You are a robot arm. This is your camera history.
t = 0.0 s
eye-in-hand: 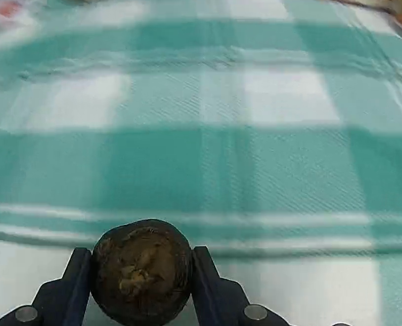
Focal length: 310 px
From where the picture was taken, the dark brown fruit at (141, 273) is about 0.100 metres away.
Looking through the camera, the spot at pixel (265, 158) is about 0.203 metres away.
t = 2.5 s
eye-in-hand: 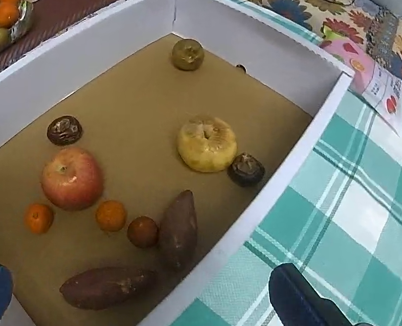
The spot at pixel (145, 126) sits 0.382 metres from the camera.
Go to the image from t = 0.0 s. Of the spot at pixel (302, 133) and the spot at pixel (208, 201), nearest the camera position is the spot at pixel (208, 201).
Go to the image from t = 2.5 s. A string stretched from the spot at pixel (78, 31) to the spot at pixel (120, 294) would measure 0.312 metres.
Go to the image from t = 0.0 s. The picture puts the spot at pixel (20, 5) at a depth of 0.389 metres.
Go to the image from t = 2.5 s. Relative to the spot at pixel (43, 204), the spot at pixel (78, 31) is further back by 0.054 metres.
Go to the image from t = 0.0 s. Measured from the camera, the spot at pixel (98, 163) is 0.207 metres away.
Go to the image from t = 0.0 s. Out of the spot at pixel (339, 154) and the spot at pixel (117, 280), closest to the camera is the spot at pixel (117, 280).
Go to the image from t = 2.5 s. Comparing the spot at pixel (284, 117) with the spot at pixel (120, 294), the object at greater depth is the spot at pixel (284, 117).
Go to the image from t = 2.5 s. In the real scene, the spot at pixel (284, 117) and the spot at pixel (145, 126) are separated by 0.197 metres, point to point.
